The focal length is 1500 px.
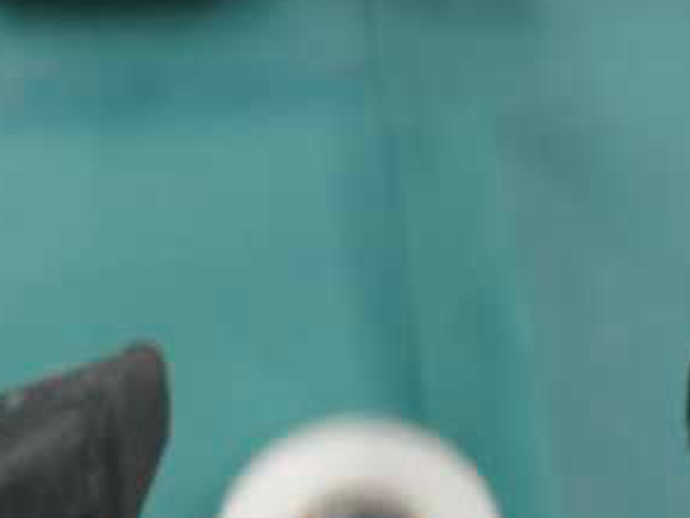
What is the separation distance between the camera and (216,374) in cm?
46.8

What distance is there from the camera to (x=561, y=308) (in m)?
0.484

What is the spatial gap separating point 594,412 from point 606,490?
2.7 cm

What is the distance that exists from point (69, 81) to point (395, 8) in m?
0.124

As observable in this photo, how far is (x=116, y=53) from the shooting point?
0.553 meters

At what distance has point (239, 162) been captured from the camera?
1.709 ft

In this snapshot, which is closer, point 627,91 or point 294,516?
point 294,516

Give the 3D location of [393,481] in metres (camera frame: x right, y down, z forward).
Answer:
(0.014, 0.062, 0.420)

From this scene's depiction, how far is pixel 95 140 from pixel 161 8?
69mm

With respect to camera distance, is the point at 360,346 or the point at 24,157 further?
the point at 24,157

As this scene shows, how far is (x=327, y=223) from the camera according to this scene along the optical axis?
50.5cm

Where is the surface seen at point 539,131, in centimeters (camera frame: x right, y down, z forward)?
(6.9, -4.5, 53.1)

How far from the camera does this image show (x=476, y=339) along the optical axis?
47.6 centimetres

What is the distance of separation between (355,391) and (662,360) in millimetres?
99

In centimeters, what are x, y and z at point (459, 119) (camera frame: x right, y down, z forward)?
(4.1, -4.9, 53.5)

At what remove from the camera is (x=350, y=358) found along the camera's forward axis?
0.472 meters

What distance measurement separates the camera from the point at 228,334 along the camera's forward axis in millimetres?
477

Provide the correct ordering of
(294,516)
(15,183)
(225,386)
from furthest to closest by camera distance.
(15,183)
(225,386)
(294,516)

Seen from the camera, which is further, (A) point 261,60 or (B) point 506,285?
(A) point 261,60

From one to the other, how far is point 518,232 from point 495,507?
0.105 meters

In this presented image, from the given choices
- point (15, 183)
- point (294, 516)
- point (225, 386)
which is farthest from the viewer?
point (15, 183)

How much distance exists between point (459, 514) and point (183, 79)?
0.209m

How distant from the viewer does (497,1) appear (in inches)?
22.52
